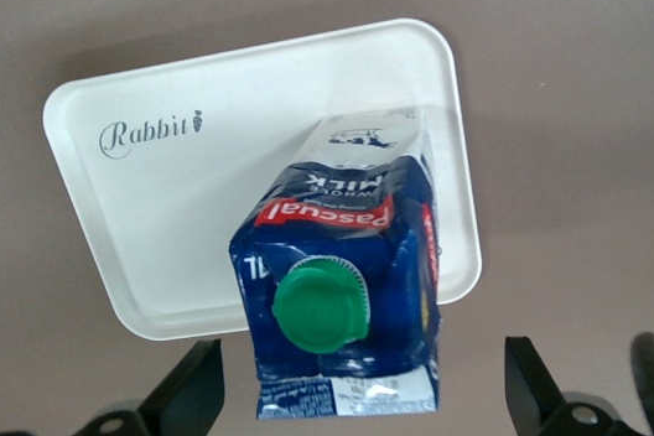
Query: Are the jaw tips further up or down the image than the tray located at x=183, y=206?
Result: The jaw tips are further down in the image.
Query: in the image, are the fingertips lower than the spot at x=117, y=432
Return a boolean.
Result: False.
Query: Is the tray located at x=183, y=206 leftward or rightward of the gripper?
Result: For the tray located at x=183, y=206, it's left.
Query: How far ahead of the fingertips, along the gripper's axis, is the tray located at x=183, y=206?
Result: Approx. 20.6 centimeters.
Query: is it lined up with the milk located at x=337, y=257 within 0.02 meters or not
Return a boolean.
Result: False
